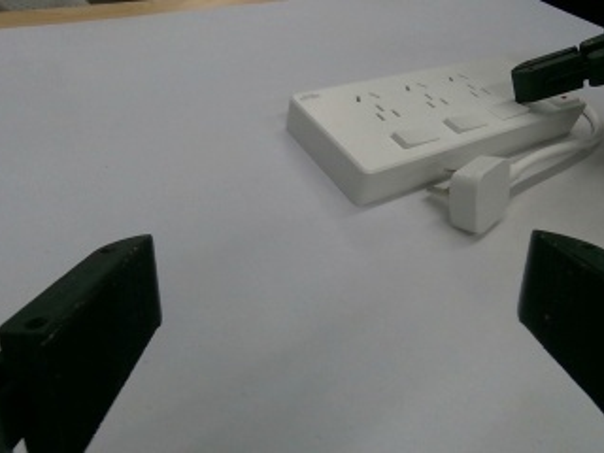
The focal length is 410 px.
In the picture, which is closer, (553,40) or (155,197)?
(155,197)

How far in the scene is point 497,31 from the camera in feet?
1.521

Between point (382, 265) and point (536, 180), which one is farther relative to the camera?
point (536, 180)

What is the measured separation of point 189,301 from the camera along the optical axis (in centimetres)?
18.1

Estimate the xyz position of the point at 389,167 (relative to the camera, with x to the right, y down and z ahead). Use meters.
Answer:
(0.048, -0.033, 0.227)

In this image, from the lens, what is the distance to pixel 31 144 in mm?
239

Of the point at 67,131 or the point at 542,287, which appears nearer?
the point at 542,287

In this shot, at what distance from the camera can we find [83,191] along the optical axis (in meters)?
0.218

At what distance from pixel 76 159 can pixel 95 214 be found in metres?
0.049

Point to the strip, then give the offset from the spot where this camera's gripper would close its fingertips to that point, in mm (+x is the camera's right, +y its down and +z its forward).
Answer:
[423, 129], offset (67, -68, 141)

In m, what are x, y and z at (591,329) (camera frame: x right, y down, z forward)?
(0.053, 0.019, 0.074)

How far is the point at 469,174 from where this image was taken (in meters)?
0.214

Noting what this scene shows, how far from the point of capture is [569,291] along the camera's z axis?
7.9cm

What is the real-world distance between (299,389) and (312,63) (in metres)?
0.283

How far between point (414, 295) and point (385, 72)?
23.3cm

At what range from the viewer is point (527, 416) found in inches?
6.41

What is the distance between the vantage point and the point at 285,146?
10.55 inches

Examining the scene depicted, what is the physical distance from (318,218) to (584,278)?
0.515ft
